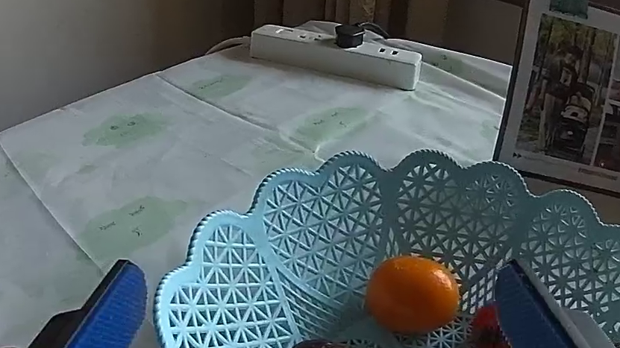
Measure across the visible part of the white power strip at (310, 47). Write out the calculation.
Physical span ≈ 18.9 cm
Endpoints: (251, 35), (419, 70)
Span in the image = √((419 - 251)² + (70 - 35)²) = 172 px
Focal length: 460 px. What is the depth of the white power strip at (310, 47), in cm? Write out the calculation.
Depth = focal length × physical span / span in the image = 460 × 18.9 / 172 = 50.5 cm
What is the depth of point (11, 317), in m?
0.176
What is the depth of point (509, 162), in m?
0.337
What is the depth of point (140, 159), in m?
0.309
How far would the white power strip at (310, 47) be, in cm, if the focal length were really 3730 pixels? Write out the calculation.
Depth = focal length × physical span / span in the image = 3730 × 18.9 / 172 = 409.9 cm
